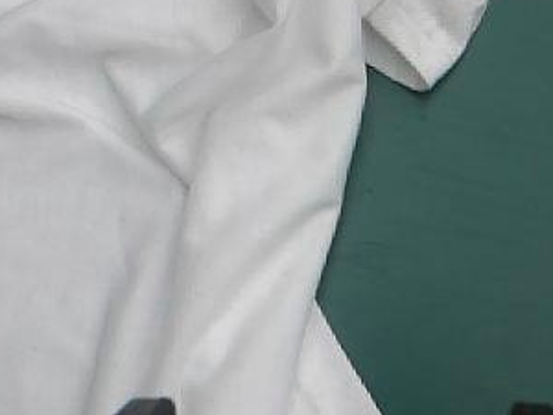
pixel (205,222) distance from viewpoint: 14 in.
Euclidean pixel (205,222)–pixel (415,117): 4 in.
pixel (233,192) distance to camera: 14 in.
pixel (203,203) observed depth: 14 in.
